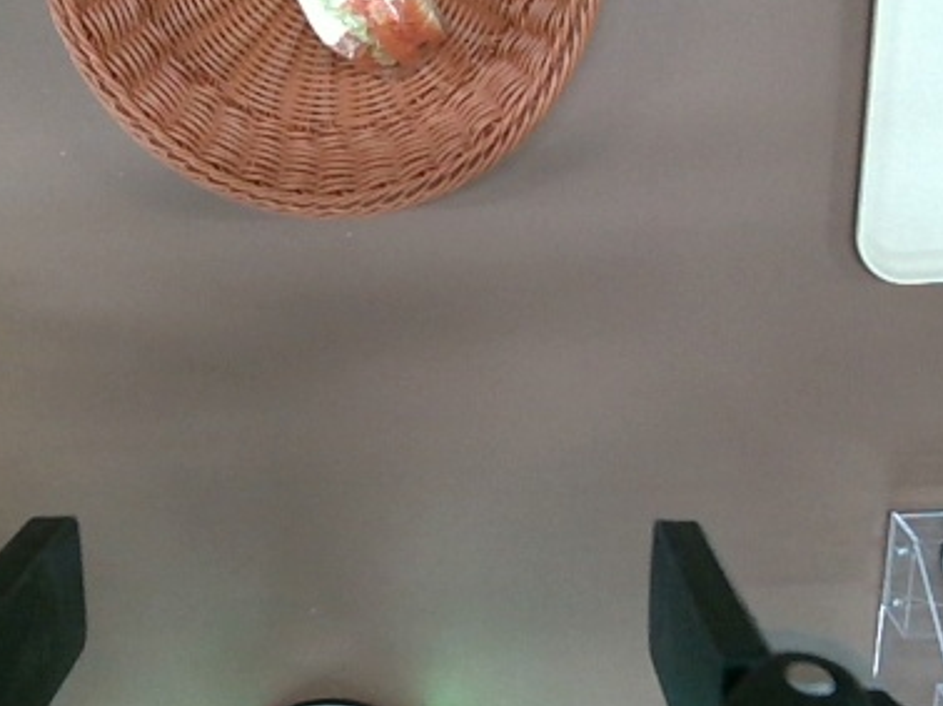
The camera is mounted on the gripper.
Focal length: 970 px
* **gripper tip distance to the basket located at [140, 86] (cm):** 42.1
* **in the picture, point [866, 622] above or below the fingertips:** below
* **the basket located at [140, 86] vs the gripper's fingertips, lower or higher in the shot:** higher
